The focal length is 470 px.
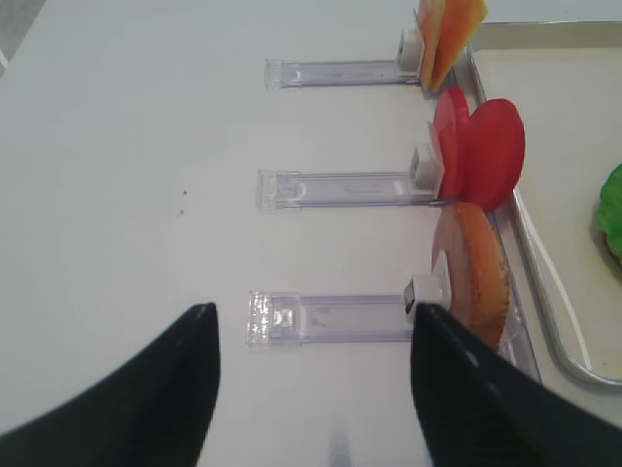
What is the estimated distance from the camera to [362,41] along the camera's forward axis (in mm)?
482

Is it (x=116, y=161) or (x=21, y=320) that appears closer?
(x=21, y=320)

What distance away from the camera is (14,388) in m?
0.307

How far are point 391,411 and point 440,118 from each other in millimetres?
195

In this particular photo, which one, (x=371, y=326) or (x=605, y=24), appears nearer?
(x=371, y=326)

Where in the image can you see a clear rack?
(330,317)

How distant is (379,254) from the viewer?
34.0cm

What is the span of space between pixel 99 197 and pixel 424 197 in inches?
10.11

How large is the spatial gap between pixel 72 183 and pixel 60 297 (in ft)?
0.337

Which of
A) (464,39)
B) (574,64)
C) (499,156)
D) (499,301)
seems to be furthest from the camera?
(574,64)

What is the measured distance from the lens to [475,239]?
23.8 centimetres

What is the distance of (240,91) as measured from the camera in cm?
44.8

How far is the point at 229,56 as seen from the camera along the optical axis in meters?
0.478

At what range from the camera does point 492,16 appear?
0.481 m

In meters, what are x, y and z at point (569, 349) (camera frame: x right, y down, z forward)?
(0.150, 0.080, 0.280)

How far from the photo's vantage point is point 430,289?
0.268 m

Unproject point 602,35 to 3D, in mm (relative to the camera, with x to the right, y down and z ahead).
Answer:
(265, -161, 438)

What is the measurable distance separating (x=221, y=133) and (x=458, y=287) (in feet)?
0.834
